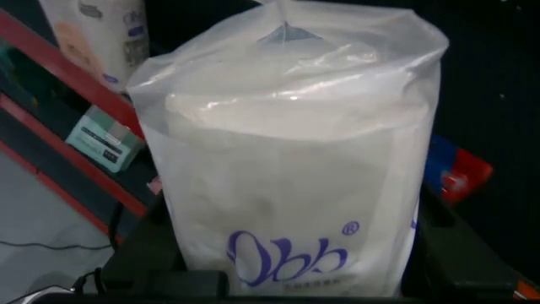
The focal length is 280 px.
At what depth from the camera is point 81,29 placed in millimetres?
383

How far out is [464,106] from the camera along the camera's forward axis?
1.537ft

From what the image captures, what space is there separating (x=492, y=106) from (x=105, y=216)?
1242 mm

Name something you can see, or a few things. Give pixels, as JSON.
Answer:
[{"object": "white plastic-wrapped tissue pack", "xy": [287, 144]}]

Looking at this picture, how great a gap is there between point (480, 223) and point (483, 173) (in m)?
0.29

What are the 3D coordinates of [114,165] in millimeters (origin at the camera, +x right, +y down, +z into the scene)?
(-428, 40, 783)

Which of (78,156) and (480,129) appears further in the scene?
(78,156)

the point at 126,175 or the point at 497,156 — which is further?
the point at 126,175

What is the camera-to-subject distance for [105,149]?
31.10 inches

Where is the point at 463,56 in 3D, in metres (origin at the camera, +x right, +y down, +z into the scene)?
(0.306, -0.149, 0.432)

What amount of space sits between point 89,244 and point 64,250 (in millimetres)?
84

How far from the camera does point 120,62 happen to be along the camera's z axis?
1.338 feet

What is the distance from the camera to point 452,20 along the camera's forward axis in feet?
1.36

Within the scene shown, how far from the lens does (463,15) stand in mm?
405

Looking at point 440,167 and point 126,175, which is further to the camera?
point 126,175

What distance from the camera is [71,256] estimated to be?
107.8 cm

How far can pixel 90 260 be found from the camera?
1081 mm

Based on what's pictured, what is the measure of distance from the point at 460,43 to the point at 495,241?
326mm
